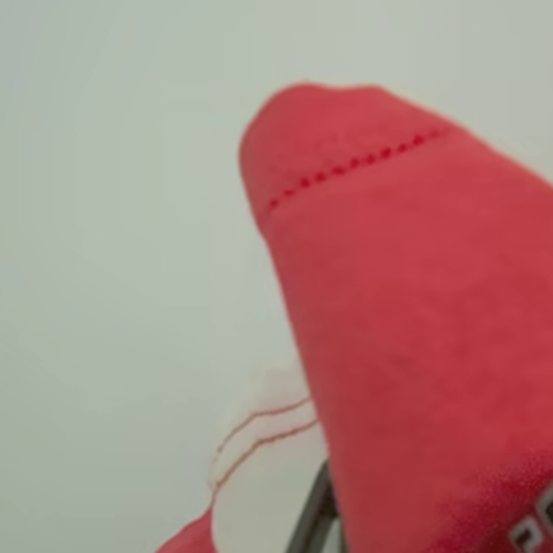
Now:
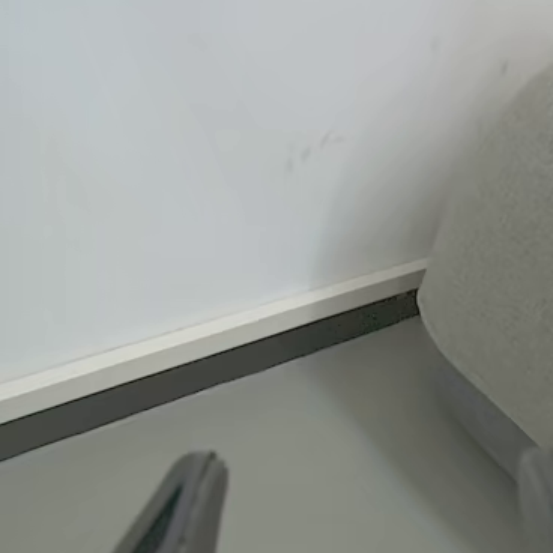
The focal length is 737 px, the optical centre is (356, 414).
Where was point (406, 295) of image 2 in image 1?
out of view
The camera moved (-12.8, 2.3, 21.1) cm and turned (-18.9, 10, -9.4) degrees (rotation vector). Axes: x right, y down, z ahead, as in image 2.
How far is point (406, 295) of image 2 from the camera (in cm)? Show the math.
In image 1: out of view, so can't triangulate
Depth ≈ 73.9 cm
